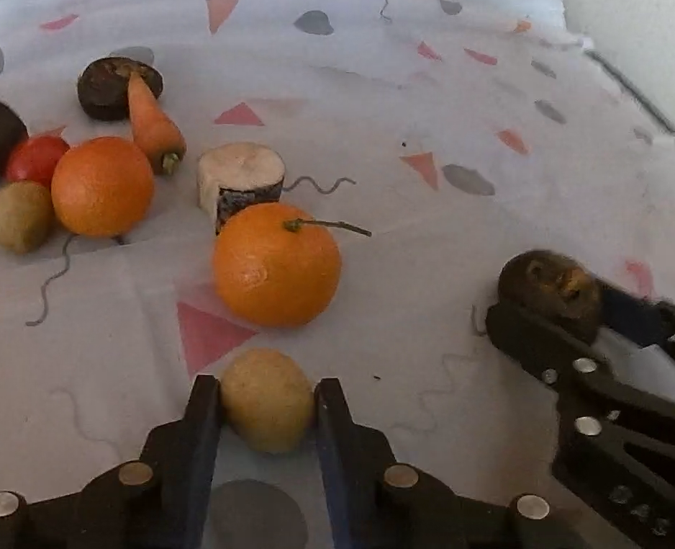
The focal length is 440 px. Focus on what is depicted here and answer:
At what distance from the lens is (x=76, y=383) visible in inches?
4.46

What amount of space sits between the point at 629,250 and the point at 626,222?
0.091 feet

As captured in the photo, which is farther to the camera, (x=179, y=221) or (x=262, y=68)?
(x=262, y=68)

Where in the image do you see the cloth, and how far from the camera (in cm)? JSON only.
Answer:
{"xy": [413, 117], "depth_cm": 24.6}

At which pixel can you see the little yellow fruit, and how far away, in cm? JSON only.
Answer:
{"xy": [267, 400], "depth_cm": 10.8}

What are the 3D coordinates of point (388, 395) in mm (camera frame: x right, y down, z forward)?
(17, 39, 139)

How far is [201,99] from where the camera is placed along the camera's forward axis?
215 millimetres

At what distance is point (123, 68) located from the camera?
18.7 cm

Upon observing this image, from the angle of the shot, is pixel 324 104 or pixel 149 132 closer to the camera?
pixel 149 132

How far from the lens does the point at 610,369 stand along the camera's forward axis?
0.383 ft

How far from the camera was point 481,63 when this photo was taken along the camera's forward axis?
0.33m

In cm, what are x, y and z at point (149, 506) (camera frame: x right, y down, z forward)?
(-3.3, 4.3, 6.8)

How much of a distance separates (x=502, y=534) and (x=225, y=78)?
9.67 inches

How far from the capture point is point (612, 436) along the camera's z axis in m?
0.09

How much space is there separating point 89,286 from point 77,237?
0.03 m

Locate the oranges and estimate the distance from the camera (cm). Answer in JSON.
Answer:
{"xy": [276, 265], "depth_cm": 12.5}

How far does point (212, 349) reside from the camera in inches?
5.26

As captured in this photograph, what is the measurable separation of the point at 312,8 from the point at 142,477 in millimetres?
317

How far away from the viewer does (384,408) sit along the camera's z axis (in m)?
0.14

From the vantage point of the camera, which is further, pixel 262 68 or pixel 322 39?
pixel 322 39
